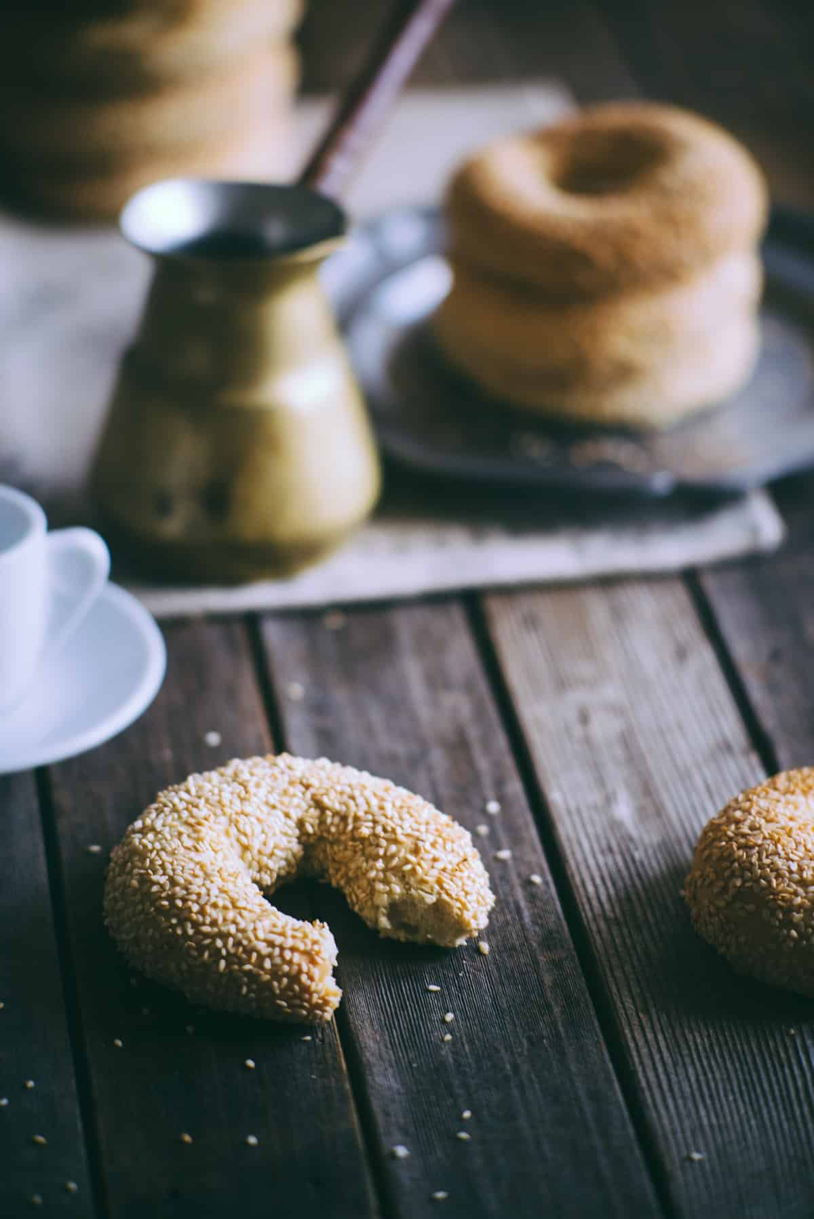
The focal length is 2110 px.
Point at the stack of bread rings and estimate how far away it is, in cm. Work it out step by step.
Location: (607, 266)
Opposite edges: (448, 356), (760, 178)
Apparent size = √((760 − 448)² + (356 − 178)²) = 359 px
Physical size ≈ 11.8 cm
Depth = focal length × physical size / apparent size = 2110 × 11.8 / 359 = 69.4 cm
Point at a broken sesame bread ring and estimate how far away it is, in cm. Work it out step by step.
Location: (262, 849)
Opposite edges: (105, 907), (479, 856)
Apparent size = √((479 − 105)² + (907 − 856)²) = 377 px
Physical size ≈ 9.5 cm
Depth = focal length × physical size / apparent size = 2110 × 9.5 / 377 = 53.2 cm
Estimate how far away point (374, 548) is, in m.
0.671
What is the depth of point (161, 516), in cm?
62.9
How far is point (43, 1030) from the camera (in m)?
0.516
